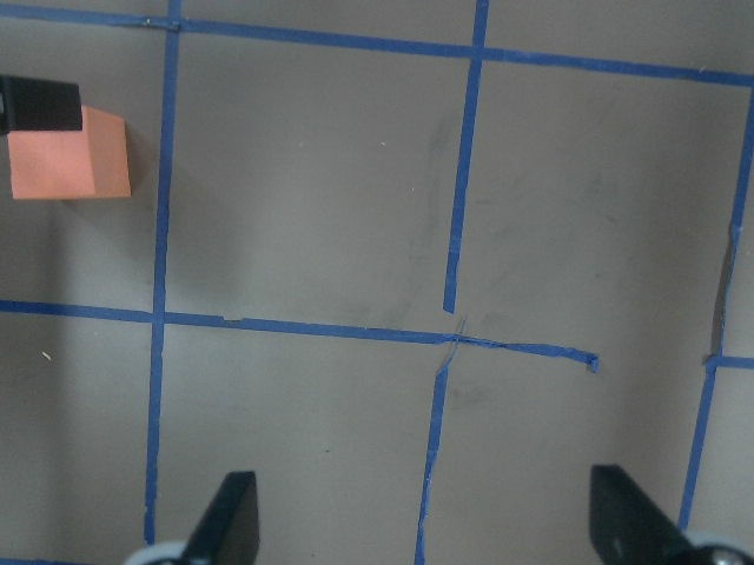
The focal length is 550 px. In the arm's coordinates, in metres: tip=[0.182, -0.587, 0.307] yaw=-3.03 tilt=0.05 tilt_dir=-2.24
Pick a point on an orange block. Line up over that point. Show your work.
Orange block: at (55, 165)
Going straight down, the gripper lands at: (384, 327)
Error right in the picture: about -0.232 m
Error up in the picture: about 0.131 m
Picture right, in the arm's axes = (cos(yaw), sin(yaw)) = (cos(-3.03), sin(-3.03)) = (-0.994, -0.111)
Picture up, in the arm's axes = (-sin(yaw), cos(yaw)) = (0.111, -0.994)
Move = error right * picture right + error up * picture up = -0.232 * (-0.994, -0.111) + 0.131 * (0.111, -0.994) = (0.245, -0.104) m
New position = tip + move = (0.182, -0.587) + (0.245, -0.104) = (0.427, -0.691) m
Length of the move = sqrt(0.245^2 + (-0.104)^2) = 0.266 m
Lined up before moving (within 0.02 m)? 0.266 >= 0.02, so no
